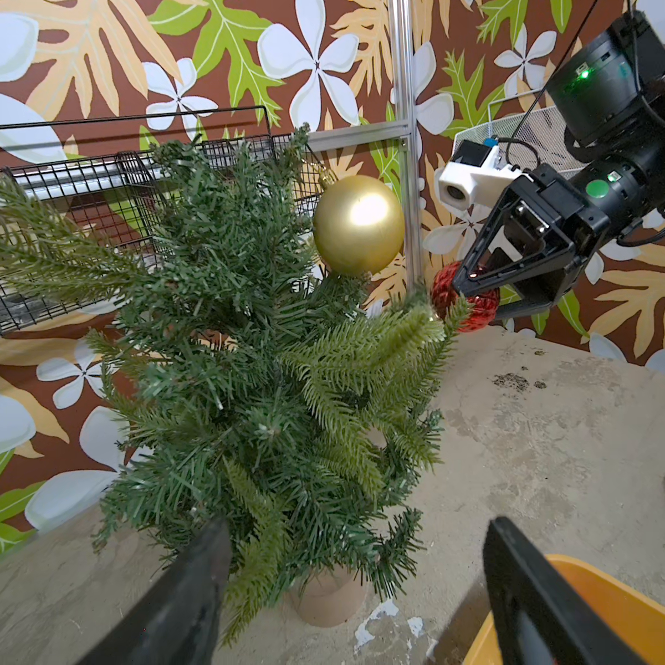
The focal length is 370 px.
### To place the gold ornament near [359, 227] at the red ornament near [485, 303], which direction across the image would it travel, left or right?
Right

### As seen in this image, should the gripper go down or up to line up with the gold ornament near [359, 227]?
Up

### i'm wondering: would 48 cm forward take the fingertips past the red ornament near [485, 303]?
Yep

